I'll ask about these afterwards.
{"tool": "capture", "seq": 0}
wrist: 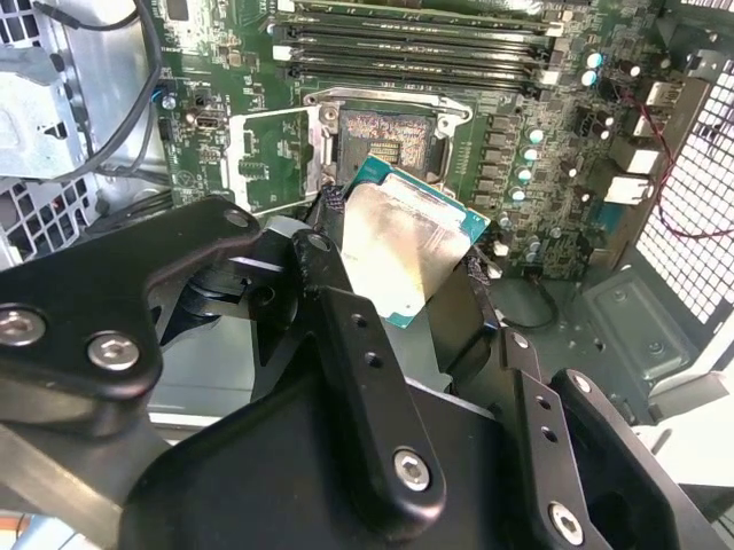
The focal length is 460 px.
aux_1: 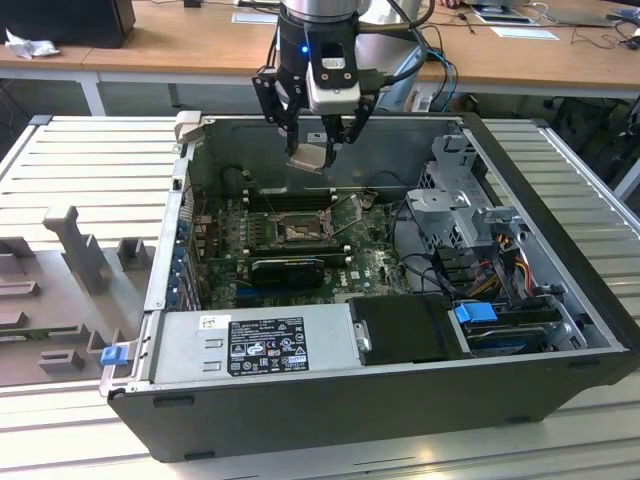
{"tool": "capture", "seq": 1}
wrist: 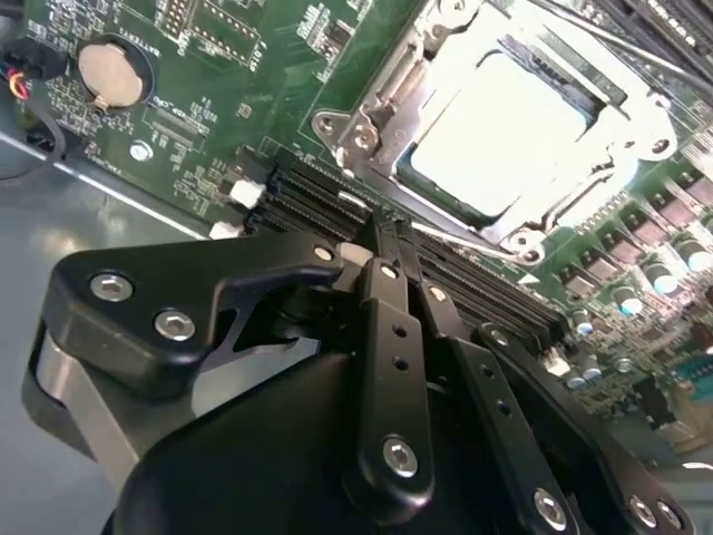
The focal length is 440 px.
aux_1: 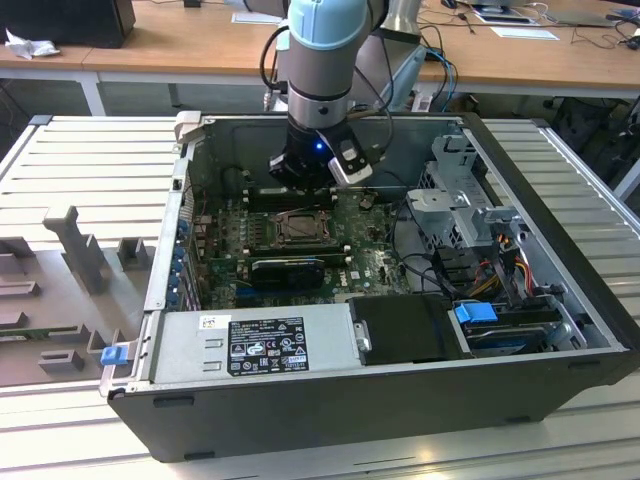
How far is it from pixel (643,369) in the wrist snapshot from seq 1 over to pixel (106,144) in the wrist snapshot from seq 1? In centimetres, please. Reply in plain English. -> roughly 25.3 cm
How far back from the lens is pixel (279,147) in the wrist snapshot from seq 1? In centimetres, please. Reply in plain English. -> I'd say 15.5 cm.
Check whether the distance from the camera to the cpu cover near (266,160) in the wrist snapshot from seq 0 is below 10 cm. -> No
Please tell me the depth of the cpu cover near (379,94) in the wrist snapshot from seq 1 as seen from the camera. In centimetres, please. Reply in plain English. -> Its depth is about 13.5 cm.
